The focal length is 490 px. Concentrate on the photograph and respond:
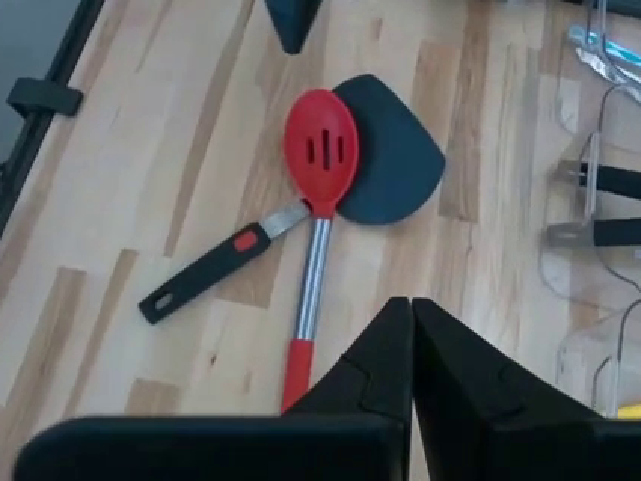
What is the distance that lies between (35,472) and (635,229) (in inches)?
18.37

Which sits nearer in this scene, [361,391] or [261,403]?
[361,391]

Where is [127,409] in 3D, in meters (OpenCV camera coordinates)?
(-0.149, 0.131, 0.397)

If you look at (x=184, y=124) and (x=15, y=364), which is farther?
(x=184, y=124)

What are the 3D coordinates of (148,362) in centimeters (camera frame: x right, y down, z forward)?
(-13.6, 9.8, 40.7)

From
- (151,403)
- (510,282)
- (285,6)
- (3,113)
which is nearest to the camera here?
(285,6)

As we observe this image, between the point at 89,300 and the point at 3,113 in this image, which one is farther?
the point at 3,113

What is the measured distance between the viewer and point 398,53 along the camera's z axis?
49.9 centimetres

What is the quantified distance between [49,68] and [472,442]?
53.6 cm

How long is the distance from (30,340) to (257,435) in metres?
0.441

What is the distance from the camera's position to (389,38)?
50.4 centimetres

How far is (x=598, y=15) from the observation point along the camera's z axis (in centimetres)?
51.2

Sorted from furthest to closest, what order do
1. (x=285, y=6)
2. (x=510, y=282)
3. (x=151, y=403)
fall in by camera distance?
1. (x=510, y=282)
2. (x=151, y=403)
3. (x=285, y=6)

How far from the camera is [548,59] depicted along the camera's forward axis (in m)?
0.502

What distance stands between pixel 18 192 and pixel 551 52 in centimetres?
53.8

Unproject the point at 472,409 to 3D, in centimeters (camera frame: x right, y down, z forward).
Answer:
(1.9, 2.1, 6.1)

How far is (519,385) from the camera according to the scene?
0.210 ft

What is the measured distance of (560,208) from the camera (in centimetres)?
45.2

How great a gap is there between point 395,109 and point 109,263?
27.5cm

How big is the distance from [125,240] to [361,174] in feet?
0.689

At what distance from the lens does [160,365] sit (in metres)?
0.406

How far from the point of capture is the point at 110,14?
0.503 metres

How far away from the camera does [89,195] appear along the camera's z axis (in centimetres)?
44.7
